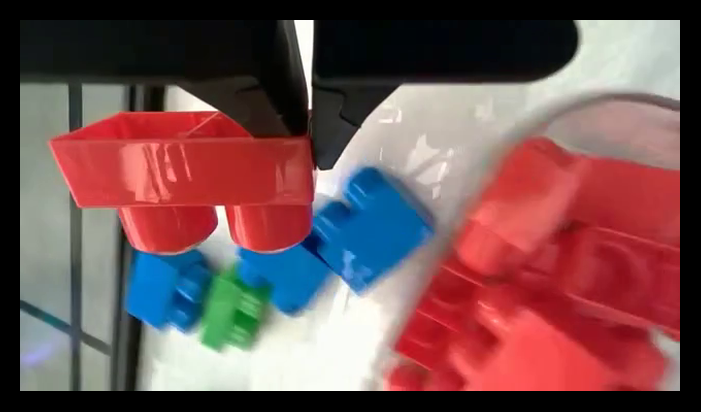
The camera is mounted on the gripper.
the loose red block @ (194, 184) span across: 45 millimetres.
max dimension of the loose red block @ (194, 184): 66 millimetres.
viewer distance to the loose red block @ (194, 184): 88 millimetres.
